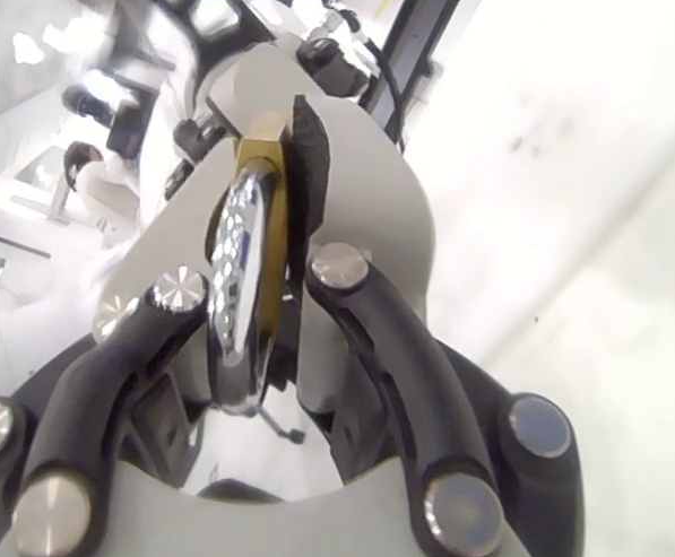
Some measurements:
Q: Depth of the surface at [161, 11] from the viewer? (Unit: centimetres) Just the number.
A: 21.6
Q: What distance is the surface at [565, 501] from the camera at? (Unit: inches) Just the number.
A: 3.0
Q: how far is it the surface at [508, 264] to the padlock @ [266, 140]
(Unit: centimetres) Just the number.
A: 27.5
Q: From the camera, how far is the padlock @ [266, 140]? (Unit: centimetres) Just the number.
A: 11.2
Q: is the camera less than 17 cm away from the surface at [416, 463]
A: Yes.
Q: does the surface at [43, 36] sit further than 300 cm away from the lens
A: Yes.
